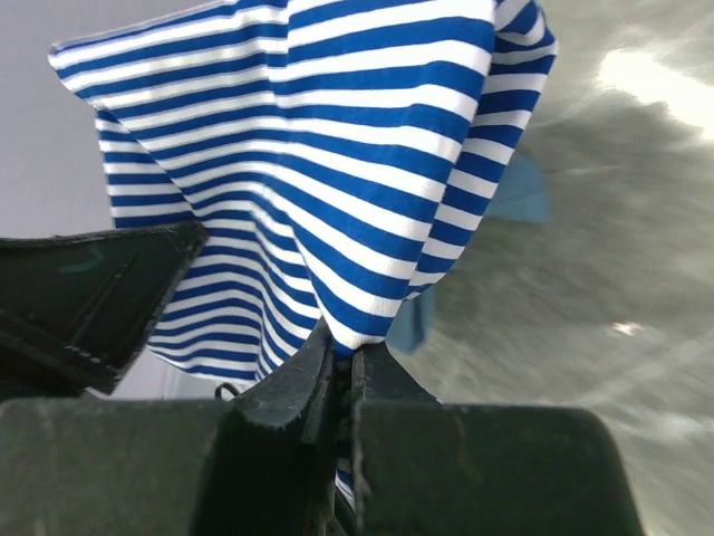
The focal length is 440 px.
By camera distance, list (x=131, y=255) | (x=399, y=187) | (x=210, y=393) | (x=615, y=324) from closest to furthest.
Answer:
(x=399, y=187) → (x=131, y=255) → (x=615, y=324) → (x=210, y=393)

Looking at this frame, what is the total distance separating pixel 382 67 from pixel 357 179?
0.031 m

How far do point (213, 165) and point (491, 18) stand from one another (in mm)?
136

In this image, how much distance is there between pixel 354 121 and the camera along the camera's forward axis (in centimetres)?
12.9

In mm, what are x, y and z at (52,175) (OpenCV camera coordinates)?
(-277, -80, 384)

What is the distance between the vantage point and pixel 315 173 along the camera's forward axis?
147 mm

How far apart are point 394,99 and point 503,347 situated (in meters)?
0.189

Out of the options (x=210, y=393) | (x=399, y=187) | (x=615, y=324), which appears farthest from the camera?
(x=210, y=393)

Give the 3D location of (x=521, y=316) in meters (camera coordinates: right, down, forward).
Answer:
(0.089, 0.029, 0.252)

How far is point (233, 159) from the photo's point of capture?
193mm

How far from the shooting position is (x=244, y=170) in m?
0.196

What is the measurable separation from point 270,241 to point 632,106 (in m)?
0.177

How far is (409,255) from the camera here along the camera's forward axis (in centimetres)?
11.2

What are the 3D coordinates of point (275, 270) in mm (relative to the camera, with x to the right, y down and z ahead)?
(-40, 2, 194)

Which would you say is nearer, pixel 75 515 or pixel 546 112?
pixel 75 515

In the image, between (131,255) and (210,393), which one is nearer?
(131,255)

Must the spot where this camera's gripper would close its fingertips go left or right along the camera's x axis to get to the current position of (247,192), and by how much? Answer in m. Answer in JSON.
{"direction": "left", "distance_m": 0.050}

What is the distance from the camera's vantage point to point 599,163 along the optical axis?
21.3 centimetres

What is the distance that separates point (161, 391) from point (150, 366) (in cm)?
5.7

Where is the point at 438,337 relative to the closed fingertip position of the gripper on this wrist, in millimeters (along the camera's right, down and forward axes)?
(54, 30, 146)

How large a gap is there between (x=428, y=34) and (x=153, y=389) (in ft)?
2.278

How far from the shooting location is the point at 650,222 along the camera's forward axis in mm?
201

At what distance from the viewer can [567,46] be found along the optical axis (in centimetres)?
21.7

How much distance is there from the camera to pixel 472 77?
10.4cm

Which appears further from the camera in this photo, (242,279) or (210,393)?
(210,393)

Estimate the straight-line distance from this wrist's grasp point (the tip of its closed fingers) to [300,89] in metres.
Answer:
0.083

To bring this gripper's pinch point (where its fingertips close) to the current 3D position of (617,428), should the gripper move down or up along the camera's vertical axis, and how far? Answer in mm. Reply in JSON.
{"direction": "down", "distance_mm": 65}
